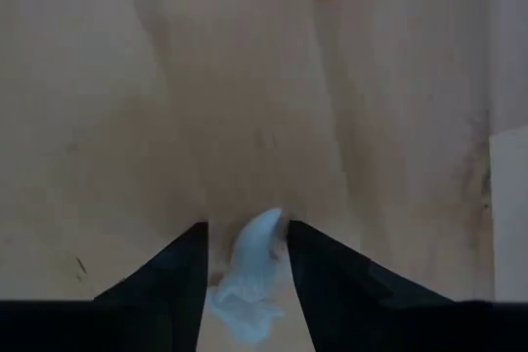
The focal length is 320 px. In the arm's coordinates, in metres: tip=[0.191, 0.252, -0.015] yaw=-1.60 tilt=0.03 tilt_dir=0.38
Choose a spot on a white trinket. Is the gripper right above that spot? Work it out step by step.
White trinket: at (250, 269)
Going straight down, the gripper lands at: (251, 232)
Offset right in the picture ≈ -0.001 m
Offset up in the picture ≈ -0.009 m
Picture right, in the arm's axes = (cos(yaw), sin(yaw)) = (cos(-1.60), sin(-1.60)) = (-0.029, -1.000)
Picture up, in the arm's axes = (-sin(yaw), cos(yaw)) = (1.000, -0.029)
Move = offset right × picture right + offset up × picture up = -0.001 × (-0.029, -1.000) + (-0.009) × (1.000, -0.029) = (-0.009, 0.001) m
New position = tip + move = (0.191, 0.252) + (-0.009, 0.001) = (0.182, 0.253) m
Distance to move = √((-0.009)² + 0.001²) = 0.009 m
Lined up (within 0.02 m)? 0.009 < 0.02, so yes
